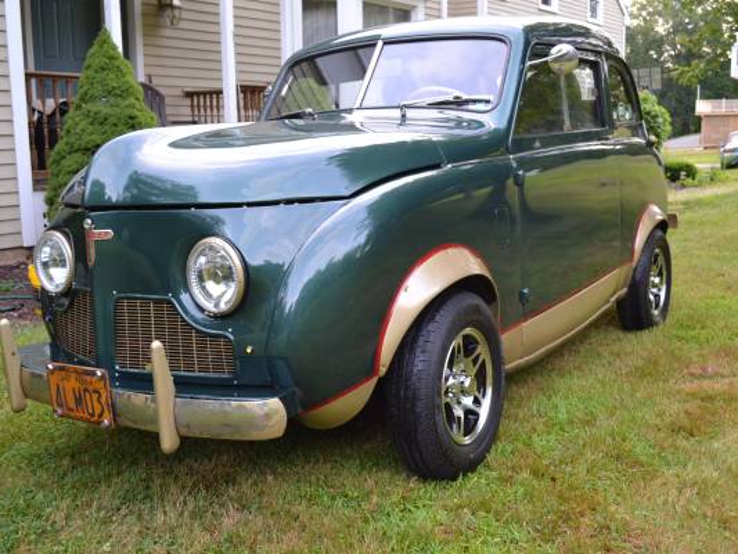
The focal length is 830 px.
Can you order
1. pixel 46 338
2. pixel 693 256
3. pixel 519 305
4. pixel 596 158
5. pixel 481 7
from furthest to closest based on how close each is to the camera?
pixel 481 7, pixel 693 256, pixel 46 338, pixel 596 158, pixel 519 305

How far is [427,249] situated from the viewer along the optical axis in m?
3.03

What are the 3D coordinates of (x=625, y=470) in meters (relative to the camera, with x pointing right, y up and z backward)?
(1.00, -0.75, -3.20)

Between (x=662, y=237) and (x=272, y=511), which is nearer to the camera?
(x=272, y=511)

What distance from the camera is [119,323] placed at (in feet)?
9.49

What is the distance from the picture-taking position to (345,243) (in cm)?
271

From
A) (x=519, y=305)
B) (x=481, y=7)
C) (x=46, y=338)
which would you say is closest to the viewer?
(x=519, y=305)

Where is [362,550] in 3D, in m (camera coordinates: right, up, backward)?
(-0.02, -0.88, -2.67)

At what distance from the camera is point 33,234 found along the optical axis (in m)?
8.13

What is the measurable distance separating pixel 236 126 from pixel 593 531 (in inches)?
89.5

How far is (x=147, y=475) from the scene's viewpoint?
3280 mm

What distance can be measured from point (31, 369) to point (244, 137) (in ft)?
3.90

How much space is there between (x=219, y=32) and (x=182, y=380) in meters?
9.03

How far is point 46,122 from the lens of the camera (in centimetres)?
858

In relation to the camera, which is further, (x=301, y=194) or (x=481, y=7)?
(x=481, y=7)

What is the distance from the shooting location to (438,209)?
3.09 metres

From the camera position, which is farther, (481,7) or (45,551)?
(481,7)

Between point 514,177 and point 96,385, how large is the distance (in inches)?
75.5

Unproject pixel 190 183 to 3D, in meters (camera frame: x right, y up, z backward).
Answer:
(-0.60, 0.32, -2.81)

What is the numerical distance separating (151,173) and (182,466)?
1214mm

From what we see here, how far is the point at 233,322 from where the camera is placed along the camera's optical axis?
2.70 m

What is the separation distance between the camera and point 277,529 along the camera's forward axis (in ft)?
9.25

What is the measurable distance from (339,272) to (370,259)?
0.44 feet
